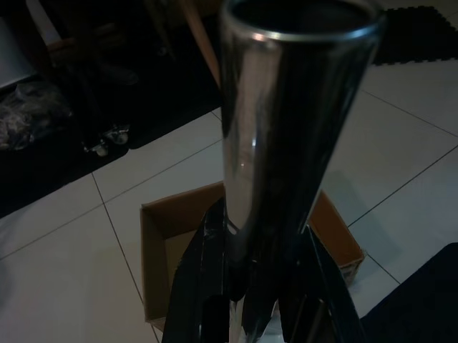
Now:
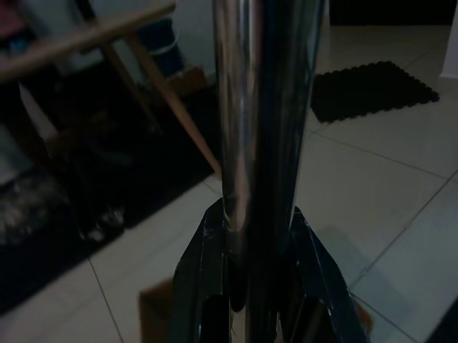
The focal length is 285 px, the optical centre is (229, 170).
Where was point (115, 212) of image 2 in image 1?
[120, 131]
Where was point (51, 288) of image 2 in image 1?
[54, 195]
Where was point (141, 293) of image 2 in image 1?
[144, 206]
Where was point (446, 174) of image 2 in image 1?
out of view
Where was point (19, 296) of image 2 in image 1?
[24, 198]
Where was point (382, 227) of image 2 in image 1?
[386, 178]
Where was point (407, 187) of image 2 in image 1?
[420, 143]
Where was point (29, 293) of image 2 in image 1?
[33, 196]
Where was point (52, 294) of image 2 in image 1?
[55, 200]
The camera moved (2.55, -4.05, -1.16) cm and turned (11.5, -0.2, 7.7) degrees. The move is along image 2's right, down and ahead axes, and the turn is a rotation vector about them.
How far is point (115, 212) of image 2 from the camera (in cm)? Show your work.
In image 1: (120, 131)
Lens distortion: small
Corrected for the turn = (120, 131) rotated by (-11.5, 0.2, -7.7) degrees = (121, 203)
Disparity in y = 203 - 212 = -9 px, too small to triangulate
Depth: about 104.9 cm
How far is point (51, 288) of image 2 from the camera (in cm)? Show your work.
In image 1: (54, 195)
Lens distortion: small
Corrected for the turn = (54, 195) rotated by (-11.5, 0.2, -7.7) degrees = (56, 279)
Disparity in y = 279 - 288 = -9 px, too small to triangulate
Depth: about 92.5 cm
